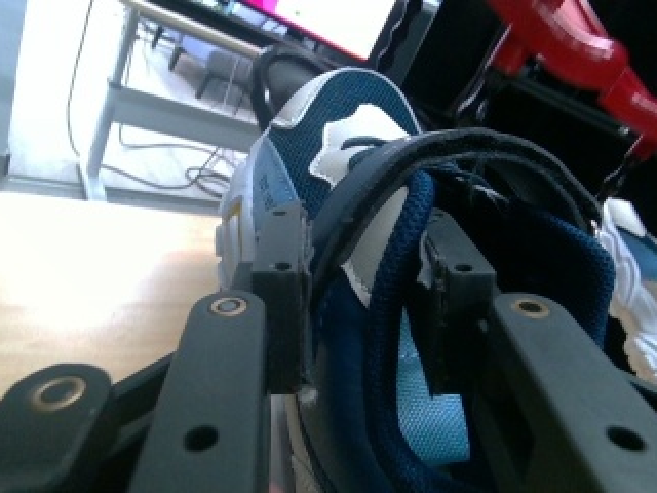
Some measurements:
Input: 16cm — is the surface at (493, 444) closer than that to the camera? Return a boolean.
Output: True
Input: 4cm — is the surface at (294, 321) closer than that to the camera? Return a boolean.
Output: False
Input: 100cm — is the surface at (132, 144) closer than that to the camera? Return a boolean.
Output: False
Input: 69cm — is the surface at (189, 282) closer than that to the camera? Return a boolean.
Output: True
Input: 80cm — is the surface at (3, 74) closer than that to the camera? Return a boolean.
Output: False
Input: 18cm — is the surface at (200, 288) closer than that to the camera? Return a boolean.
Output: False
